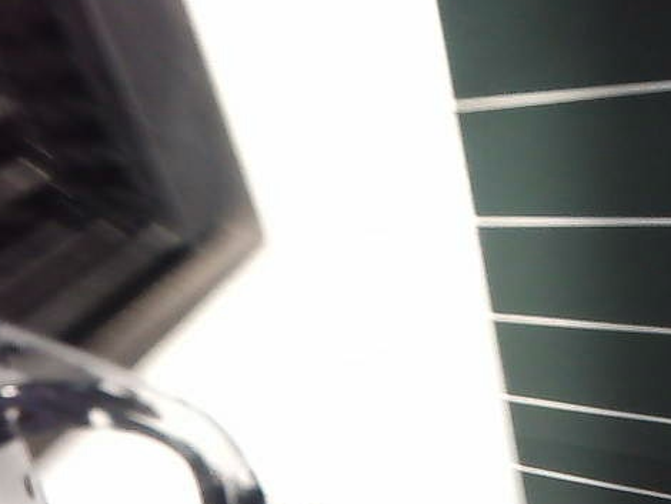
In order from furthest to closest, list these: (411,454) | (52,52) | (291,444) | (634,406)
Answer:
(411,454) > (634,406) > (291,444) > (52,52)

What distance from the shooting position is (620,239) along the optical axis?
0.372m

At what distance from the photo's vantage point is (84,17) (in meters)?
0.228

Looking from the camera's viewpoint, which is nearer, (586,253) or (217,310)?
(217,310)

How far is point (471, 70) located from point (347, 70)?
2.79 inches

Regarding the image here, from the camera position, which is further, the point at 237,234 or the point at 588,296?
the point at 588,296

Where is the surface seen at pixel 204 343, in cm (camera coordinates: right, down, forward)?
(-5.8, 4.1, 28.8)

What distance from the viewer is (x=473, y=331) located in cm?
44.2

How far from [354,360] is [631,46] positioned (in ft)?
0.760

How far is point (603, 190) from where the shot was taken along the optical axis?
361 millimetres

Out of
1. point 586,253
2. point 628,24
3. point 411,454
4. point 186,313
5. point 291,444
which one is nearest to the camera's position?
point 186,313

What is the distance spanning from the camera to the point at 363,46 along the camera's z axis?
0.367 meters

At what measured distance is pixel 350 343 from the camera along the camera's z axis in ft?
1.313

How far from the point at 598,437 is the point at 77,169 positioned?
0.388m

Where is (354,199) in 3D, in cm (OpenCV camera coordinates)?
(1.2, -3.2, 39.9)

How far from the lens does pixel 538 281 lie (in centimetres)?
41.1

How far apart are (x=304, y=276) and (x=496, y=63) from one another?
15.4cm

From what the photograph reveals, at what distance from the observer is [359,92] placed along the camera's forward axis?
0.383 m

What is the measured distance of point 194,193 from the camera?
0.270 metres

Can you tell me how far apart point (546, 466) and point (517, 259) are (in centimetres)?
19.2

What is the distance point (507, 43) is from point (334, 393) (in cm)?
21.8

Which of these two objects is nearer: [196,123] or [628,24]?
[196,123]

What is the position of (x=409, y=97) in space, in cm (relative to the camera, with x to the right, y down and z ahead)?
(4.2, -8.7, 36.9)
